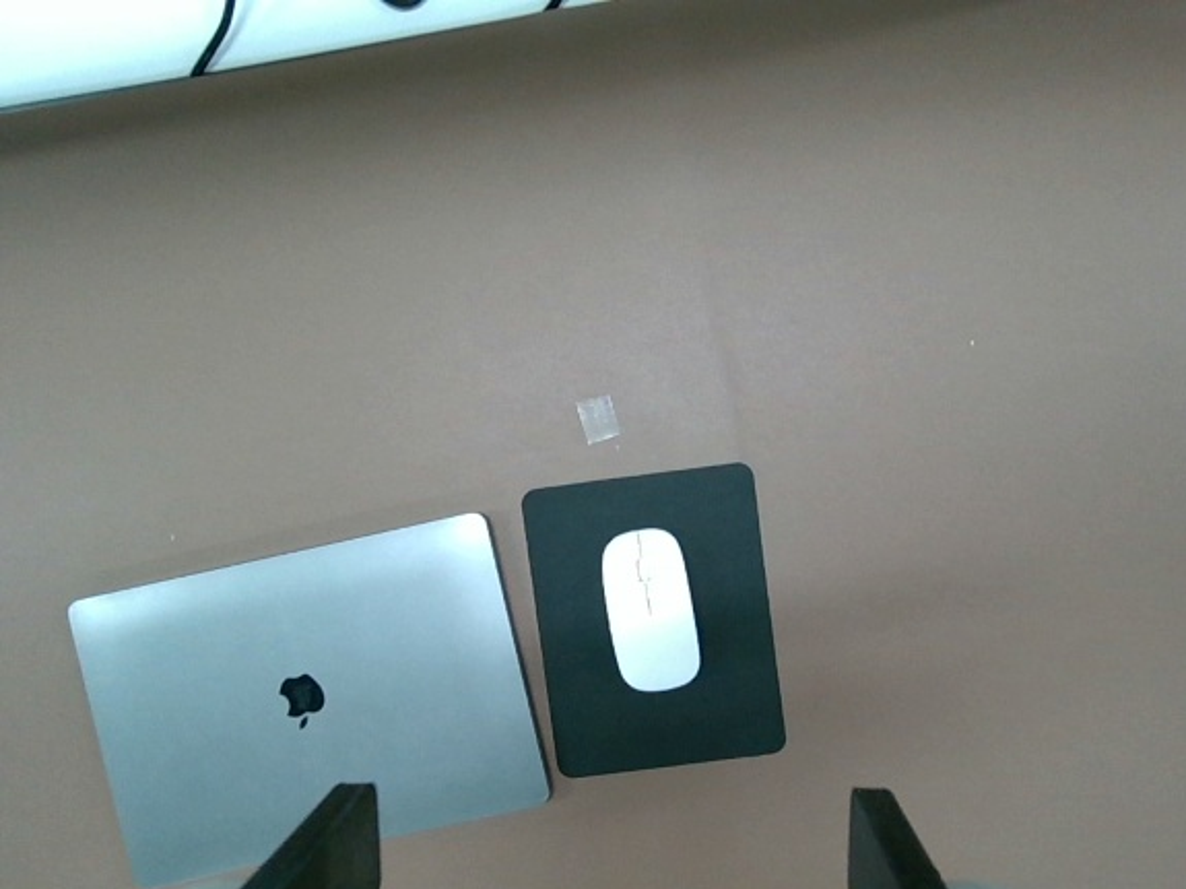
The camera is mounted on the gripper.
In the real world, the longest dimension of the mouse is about 112 millimeters.
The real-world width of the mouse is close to 58 millimeters.
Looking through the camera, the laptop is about 557 millimeters away.
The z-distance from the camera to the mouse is 545 millimeters.
